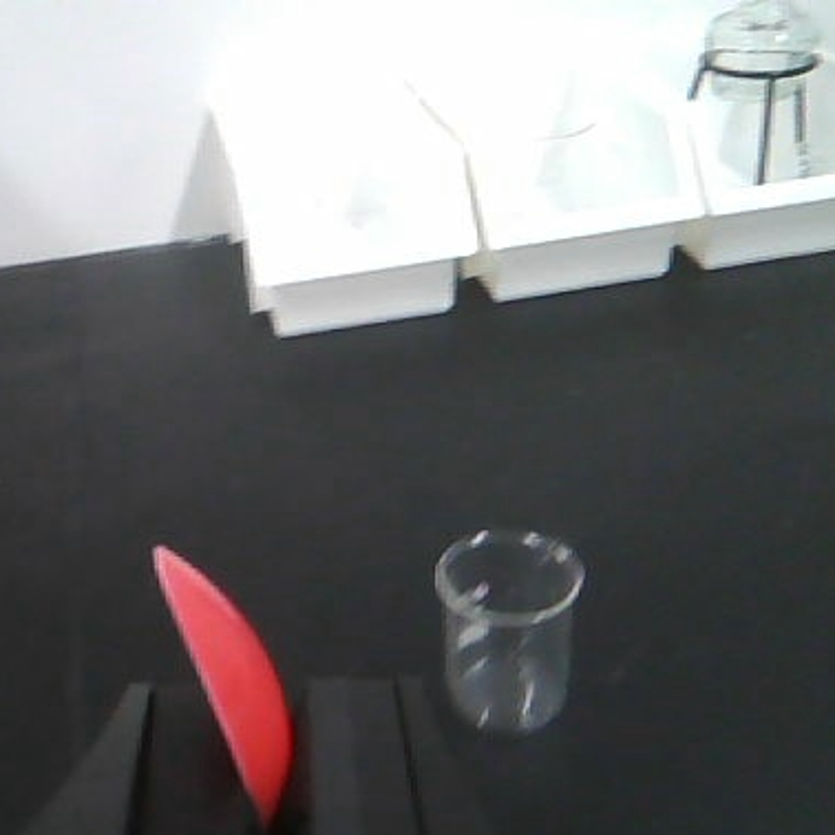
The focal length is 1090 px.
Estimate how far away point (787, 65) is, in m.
0.76
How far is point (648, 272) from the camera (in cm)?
79.0
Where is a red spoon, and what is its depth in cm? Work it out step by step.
Position in the image: (233, 661)
Endpoints: (191, 566), (284, 785)
Apparent size = sqrt((284 - 191)^2 + (785 - 566)^2) = 238 px
Physical size: about 2.5 cm
Depth = focal length * physical size / apparent size = 1090 * 2.5 / 238 = 11.4 cm
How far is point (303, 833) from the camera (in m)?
0.09
